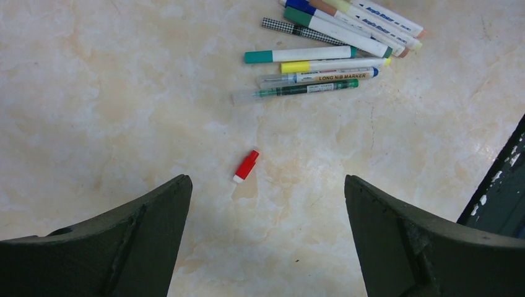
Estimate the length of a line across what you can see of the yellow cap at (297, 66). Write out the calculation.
Real size ~ 3.1 cm
Edge pixels: (281, 68), (309, 65)
Apparent size = sqrt((309 - 281)**2 + (68 - 65)**2) = 28 px
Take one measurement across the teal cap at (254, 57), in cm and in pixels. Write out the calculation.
Real size ~ 3.0 cm
Edge pixels: (244, 58), (271, 56)
Apparent size = sqrt((271 - 244)**2 + (58 - 56)**2) = 27 px
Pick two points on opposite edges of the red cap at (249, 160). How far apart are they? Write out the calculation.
Real size ~ 3.4 cm
Edge pixels: (239, 177), (256, 151)
Apparent size = sqrt((256 - 239)**2 + (177 - 151)**2) = 31 px
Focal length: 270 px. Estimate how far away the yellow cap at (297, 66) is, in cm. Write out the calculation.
Distance from the camera = focal length * real size / apparent size = 270 * 3.1 / 28 = 29.9 cm
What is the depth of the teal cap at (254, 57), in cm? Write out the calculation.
Distance from the camera = focal length * real size / apparent size = 270 * 3.0 / 27 = 30.0 cm
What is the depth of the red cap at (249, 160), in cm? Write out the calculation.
Distance from the camera = focal length * real size / apparent size = 270 * 3.4 / 31 = 29.6 cm
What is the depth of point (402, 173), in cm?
31.4
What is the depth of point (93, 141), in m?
0.301
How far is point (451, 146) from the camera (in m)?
0.314
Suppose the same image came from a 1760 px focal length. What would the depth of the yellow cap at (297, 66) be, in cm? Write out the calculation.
Distance from the camera = focal length * real size / apparent size = 1760 * 3.1 / 28 = 194.9 cm
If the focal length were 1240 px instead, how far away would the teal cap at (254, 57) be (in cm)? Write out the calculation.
Distance from the camera = focal length * real size / apparent size = 1240 * 3.0 / 27 = 137.8 cm
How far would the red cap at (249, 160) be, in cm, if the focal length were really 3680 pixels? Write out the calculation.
Distance from the camera = focal length * real size / apparent size = 3680 * 3.4 / 31 = 403.6 cm
